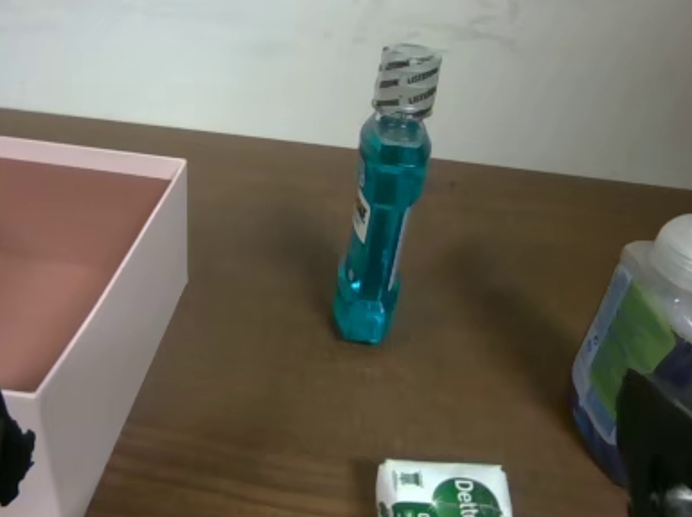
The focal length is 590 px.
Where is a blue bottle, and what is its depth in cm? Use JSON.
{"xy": [392, 139], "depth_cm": 29.9}
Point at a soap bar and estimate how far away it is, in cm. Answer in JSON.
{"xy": [428, 492], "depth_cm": 24.1}
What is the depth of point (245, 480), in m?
0.272
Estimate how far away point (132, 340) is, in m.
0.290
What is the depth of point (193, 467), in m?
0.276
